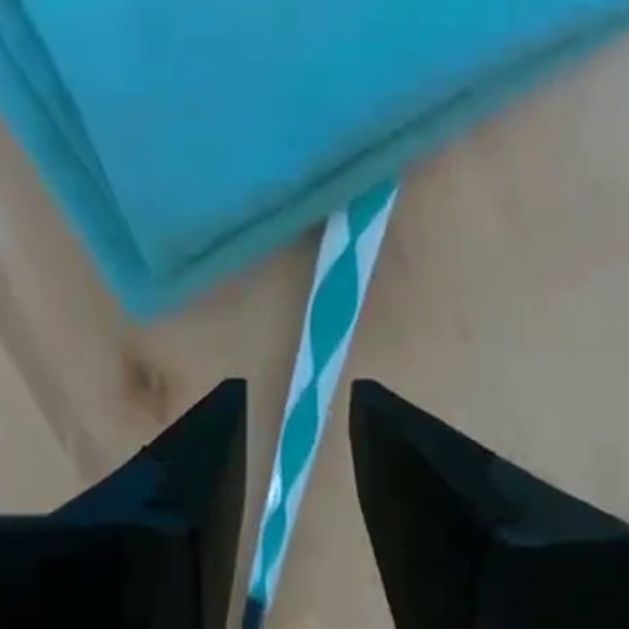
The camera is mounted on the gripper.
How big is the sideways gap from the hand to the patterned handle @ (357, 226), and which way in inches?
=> It comes to 0.7 in to the right.
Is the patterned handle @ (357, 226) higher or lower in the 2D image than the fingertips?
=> The patterned handle @ (357, 226) is higher in the 2D image.
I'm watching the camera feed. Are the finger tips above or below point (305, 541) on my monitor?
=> In the shot, the finger tips are above point (305, 541).
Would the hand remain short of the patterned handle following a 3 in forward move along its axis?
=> No
